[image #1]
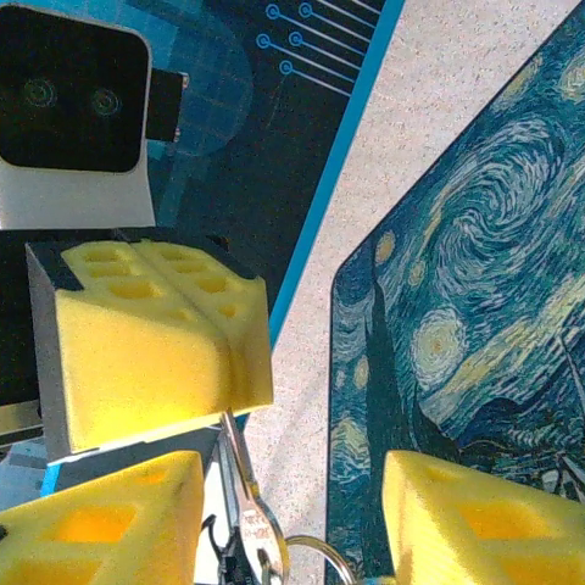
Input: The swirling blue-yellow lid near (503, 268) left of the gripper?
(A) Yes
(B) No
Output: B
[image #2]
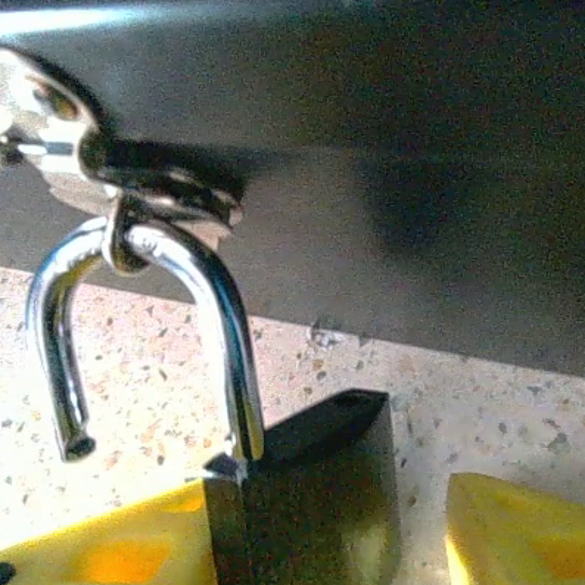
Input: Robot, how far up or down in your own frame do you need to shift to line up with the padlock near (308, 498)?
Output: up 0.015 m
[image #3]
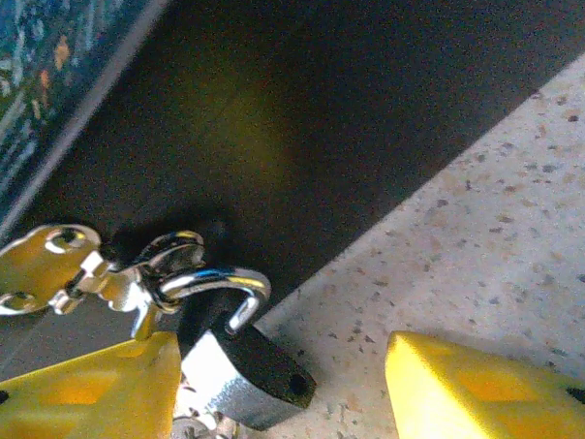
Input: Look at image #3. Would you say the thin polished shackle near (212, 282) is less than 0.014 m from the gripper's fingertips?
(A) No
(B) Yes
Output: A
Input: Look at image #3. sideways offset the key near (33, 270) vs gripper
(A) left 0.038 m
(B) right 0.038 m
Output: A
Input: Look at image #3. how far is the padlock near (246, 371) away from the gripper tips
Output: 0.010 m
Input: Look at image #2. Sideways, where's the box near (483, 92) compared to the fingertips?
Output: right 0.009 m
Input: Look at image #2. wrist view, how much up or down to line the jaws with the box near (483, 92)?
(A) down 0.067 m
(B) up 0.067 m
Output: B
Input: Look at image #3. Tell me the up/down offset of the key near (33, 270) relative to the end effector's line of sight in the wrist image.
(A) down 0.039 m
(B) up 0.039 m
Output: B
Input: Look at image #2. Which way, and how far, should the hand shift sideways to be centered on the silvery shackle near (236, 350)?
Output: left 0.013 m
